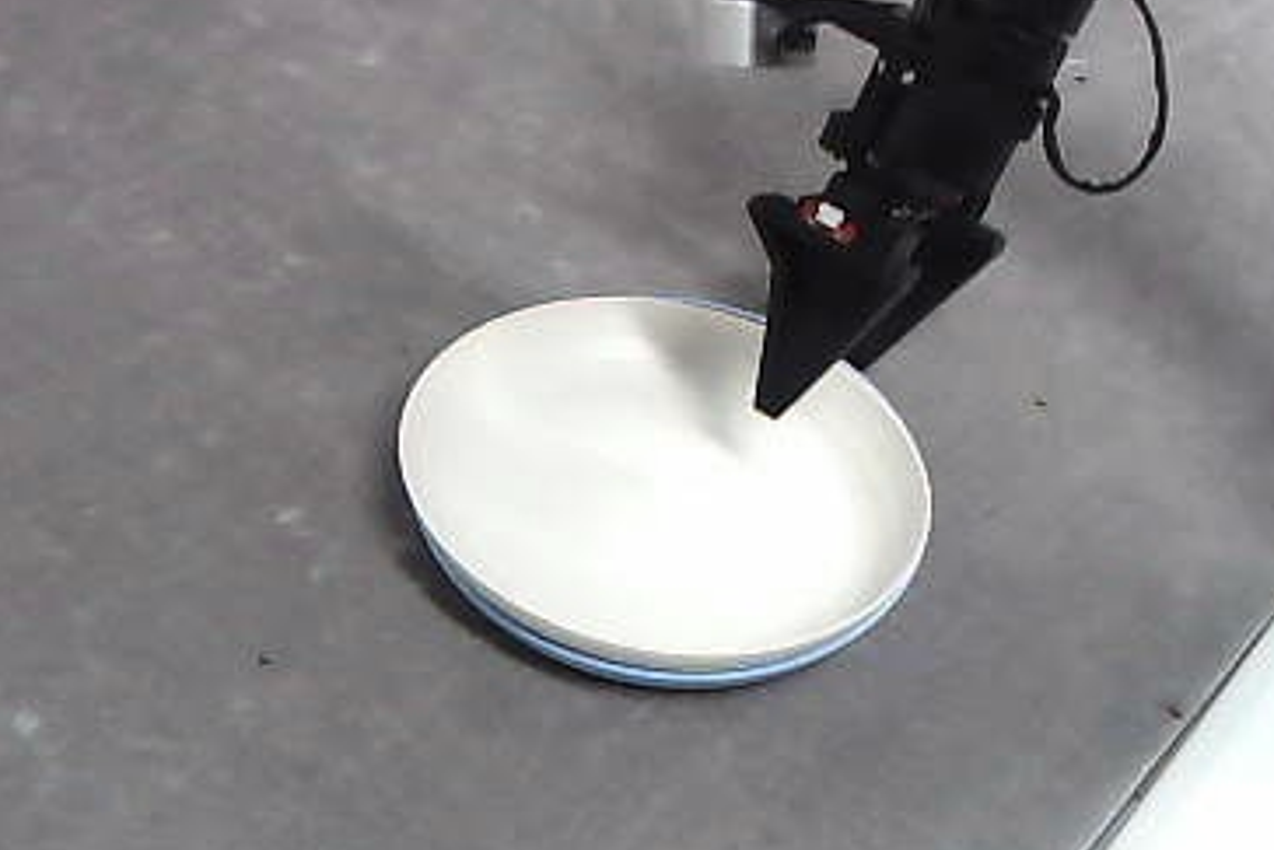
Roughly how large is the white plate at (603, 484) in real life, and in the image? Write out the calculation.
Real size ≈ 19.7 cm
Opposite edges: (411, 489), (929, 489)
Size in pixels = 929 - 411 = 518 px
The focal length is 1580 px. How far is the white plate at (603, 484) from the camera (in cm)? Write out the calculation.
Distance from the camera = focal length * real size / size in pixels = 1580 * 19.7 / 518 = 60.1 cm
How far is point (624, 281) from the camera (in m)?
0.712
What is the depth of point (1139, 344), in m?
0.718
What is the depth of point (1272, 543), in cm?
64.5
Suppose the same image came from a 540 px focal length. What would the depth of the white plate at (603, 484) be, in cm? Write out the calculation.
Distance from the camera = focal length * real size / size in pixels = 540 * 19.7 / 518 = 20.5 cm
